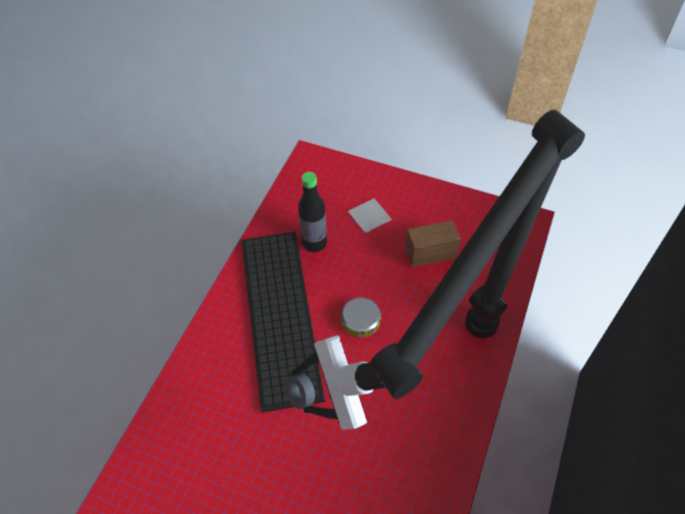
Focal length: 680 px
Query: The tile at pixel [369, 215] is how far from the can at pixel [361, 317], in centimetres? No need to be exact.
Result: 30
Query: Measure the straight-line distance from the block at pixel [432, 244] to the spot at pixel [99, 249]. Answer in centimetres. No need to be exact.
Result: 149
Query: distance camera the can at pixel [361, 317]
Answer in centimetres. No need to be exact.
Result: 146
